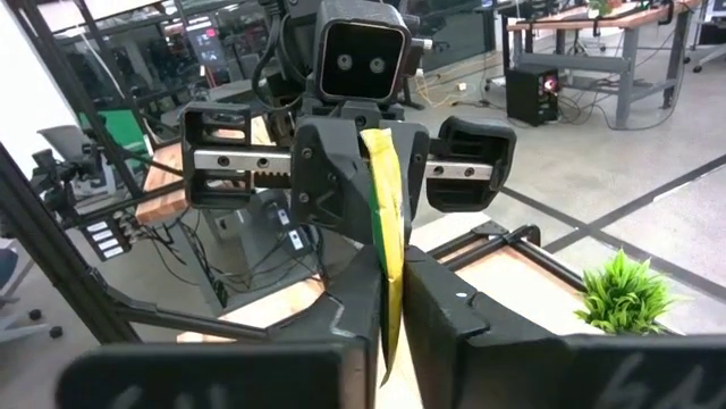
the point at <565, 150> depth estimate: 2.90 m.
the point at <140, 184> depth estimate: 1.68 m.
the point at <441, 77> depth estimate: 5.35 m.
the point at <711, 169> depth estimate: 2.27 m.
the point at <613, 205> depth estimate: 2.19 m.
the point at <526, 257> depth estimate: 0.76 m.
